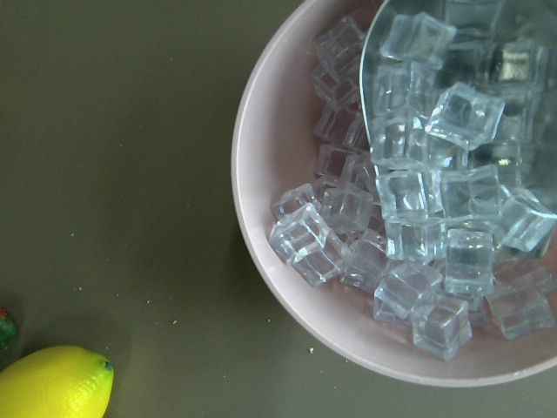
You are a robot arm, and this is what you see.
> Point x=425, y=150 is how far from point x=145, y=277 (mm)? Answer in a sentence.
Taking depth into account, point x=145, y=277 and point x=425, y=150 are 210 millimetres apart.
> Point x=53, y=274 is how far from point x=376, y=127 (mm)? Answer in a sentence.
Taking depth into account, point x=376, y=127 and point x=53, y=274 are 253 millimetres apart.
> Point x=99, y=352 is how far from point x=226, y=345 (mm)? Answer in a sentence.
Taking depth into account, point x=226, y=345 and point x=99, y=352 are 95 millimetres apart.
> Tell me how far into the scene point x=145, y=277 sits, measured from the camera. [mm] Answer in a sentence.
Seen from the camera, point x=145, y=277 lies at a depth of 293 millimetres.
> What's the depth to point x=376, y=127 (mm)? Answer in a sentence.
As far as I can tell, point x=376, y=127 is 196 millimetres from the camera.
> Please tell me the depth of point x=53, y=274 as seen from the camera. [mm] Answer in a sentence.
The camera's distance to point x=53, y=274 comes out to 297 millimetres.
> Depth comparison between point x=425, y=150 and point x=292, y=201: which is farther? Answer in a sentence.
For point x=425, y=150 versus point x=292, y=201, the deeper object is point x=292, y=201.
